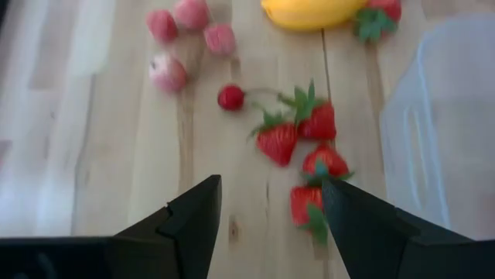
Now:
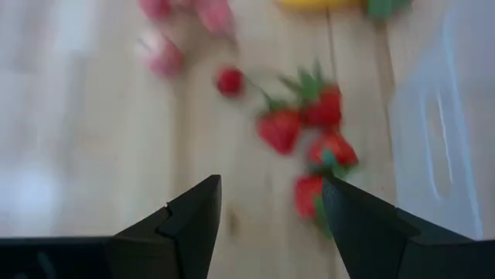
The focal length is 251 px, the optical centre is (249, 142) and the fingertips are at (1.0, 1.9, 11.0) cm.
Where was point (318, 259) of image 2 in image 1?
[312, 264]
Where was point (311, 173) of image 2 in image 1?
[306, 184]
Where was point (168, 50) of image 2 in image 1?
[175, 70]
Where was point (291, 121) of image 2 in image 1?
[289, 135]
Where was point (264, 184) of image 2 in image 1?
[263, 194]
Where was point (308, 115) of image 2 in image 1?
[303, 129]
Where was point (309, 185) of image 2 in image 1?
[304, 195]
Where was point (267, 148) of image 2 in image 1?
[266, 161]
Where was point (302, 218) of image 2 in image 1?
[297, 226]
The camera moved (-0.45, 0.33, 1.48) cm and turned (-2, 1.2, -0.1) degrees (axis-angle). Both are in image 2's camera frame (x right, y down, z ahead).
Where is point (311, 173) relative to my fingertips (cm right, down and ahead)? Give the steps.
Match in image 1: (306, 184)
Lens distortion: small
Corrected for the turn = (306, 184) rotated by (2, -1.2, 0.1) degrees = (300, 175)
Shift in x = 300 - 311 = -11 px
Pixels from centre = 300 - 249 = 51 px
Depth = (focal length × move right - pixels from centre × move ahead) / shift = (251 × (-0.45) - 51 × 1.48) / (-11) = (-112.95 - 75.48) / (-11) = -188.43 / (-11) = 17.1 cm
Right of the camera = (x - centre x) × depth / focal length = (311 - 249) × 17.1 / 251 = 4.2 cm
Down from the camera = (y - centre y) × depth / focal length = (173 - 142) × 17.1 / 251 = 2.1 cm
Offset = (right, down, depth) - fingertips = (4.2, 2.1, 17.1) - (1.0, 1.9, 11.0) = (3.2, 0.2, 6.1) cm
If I closed now, would that point be between the fingertips? no
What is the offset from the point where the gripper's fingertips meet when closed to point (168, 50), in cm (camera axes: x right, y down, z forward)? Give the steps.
Match in image 1: (175, 70)
Lens distortion: small
Corrected for the turn = (175, 70) rotated by (2, -1.2, 0.1) degrees = (169, 60)
Shift in y = 60 - 50 = 10 px
Pixels from centre = 60 - 142 = -82 px
Depth = (focal length × move down - pixels from centre × move ahead) / shift = (251 × 0.33 - (-82) × 1.48) / 10 = (82.83 - (-121.36)) / 10 = 204.19 / 10 = 20.4 cm
Right of the camera = (x - centre x) × depth / focal length = (168 - 249) × 20.4 / 251 = -6.6 cm
Down from the camera = (y - centre y) × depth / focal length = (50 - 142) × 20.4 / 251 = -7.5 cm
Offset = (right, down, depth) - fingertips = (-6.6, -7.5, 20.4) - (1.0, 1.9, 11.0) = (-7.6, -9.4, 9.4) cm
If I closed now, would that point be between the fingertips? no
